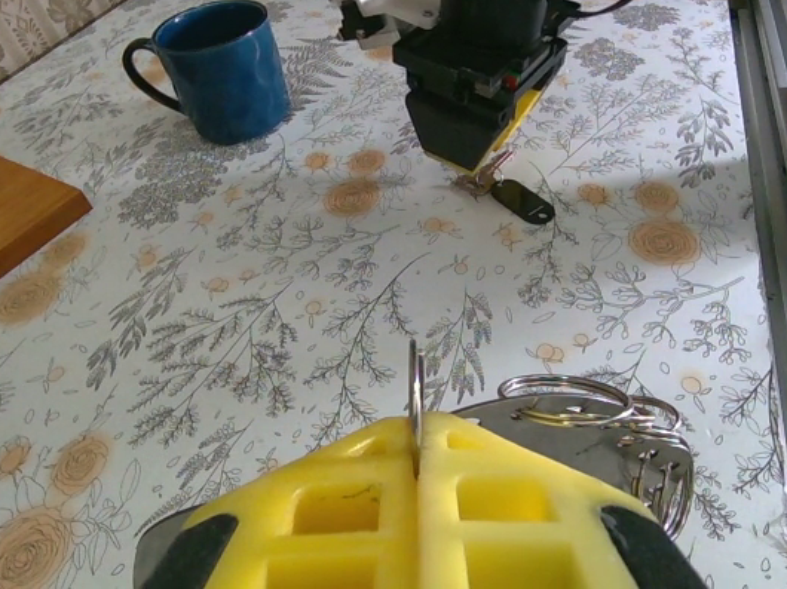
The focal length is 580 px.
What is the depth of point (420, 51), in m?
0.299
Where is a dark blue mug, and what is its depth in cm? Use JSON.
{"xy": [219, 55], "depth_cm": 40.9}
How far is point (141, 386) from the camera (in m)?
0.311
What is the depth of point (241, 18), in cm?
46.9
